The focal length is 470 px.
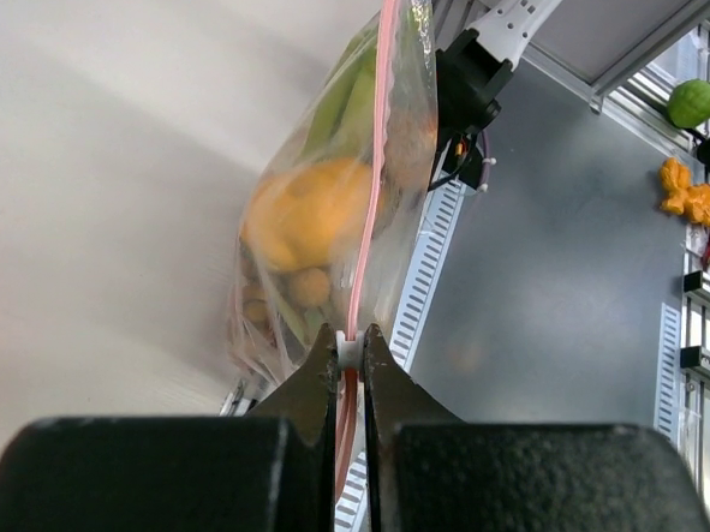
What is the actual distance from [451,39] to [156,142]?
450mm

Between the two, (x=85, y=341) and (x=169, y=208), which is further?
(x=169, y=208)

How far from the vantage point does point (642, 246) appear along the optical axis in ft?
2.237

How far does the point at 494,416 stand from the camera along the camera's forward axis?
0.503 meters

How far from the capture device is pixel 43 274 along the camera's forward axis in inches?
15.40

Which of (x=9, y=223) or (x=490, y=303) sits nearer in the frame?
(x=9, y=223)

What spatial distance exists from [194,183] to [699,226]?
0.766 metres

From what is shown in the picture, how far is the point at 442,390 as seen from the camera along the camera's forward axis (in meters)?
0.492

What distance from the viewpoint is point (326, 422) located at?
7.6 centimetres

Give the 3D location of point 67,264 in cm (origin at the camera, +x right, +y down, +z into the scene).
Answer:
(-24.6, -0.1, 40.1)

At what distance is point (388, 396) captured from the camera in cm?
8.7

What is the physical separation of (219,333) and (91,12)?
1.196 feet

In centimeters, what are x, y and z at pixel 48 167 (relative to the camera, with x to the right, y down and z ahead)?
(-27.6, -8.9, 42.3)

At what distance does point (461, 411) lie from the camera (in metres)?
0.492

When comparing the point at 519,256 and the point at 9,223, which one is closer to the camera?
the point at 9,223

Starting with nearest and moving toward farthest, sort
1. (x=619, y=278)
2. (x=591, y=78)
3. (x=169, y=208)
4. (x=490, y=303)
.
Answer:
(x=169, y=208) → (x=490, y=303) → (x=619, y=278) → (x=591, y=78)

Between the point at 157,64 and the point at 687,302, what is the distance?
768mm

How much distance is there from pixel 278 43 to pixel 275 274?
1.419 feet

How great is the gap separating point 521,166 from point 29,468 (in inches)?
26.79

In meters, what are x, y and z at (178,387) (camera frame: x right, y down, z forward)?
(-0.151, 0.104, 0.399)

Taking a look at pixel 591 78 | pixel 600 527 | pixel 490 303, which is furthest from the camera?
pixel 591 78

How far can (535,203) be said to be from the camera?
0.631m

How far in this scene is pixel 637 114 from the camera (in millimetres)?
791
